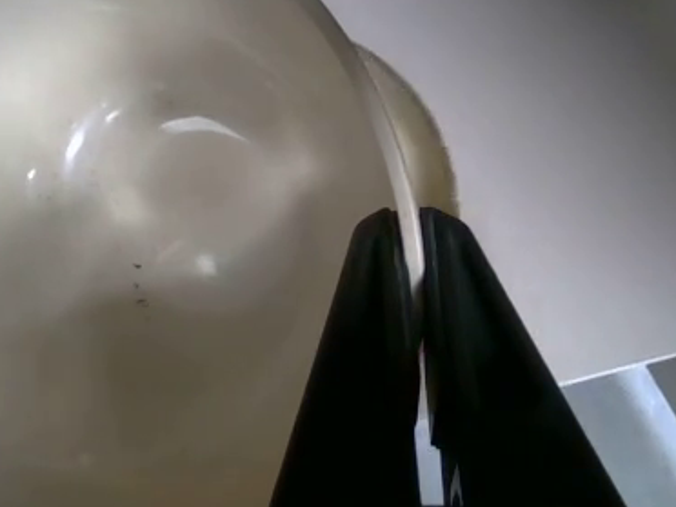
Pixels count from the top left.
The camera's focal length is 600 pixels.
**Question:** Camera distance of the spot at pixel x=75, y=246, in centimetres? Just the number.
**Answer:** 18.7

**Question:** Could you check if the spot at pixel x=596, y=300 is closer to the camera than 13 cm?
**Answer:** Nope.

**Question:** How far does the spot at pixel x=582, y=235 lie from the point of view of this shot, in centimetres? Just the number.
**Answer:** 19.0

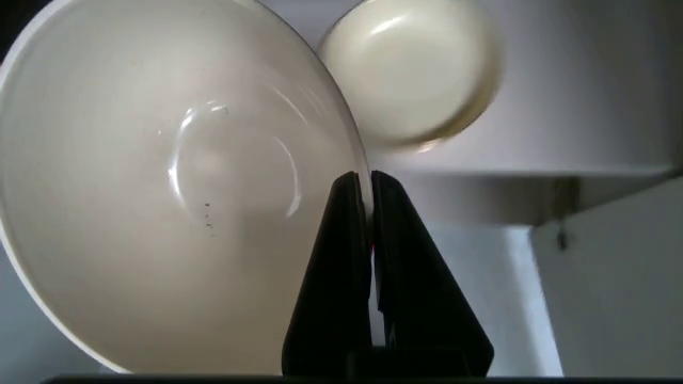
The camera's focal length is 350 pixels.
**Question:** Camera distance of the spot at pixel x=180, y=139, in centimetres? Just the number.
**Answer:** 18.6

**Question:** Could you check if the spot at pixel x=628, y=341 is closer to the camera than 13 cm?
**Answer:** Nope.

**Question:** How far does the spot at pixel x=505, y=315 lie from the point of view of this shot, in centimetres? Just the number.
**Answer:** 58.9

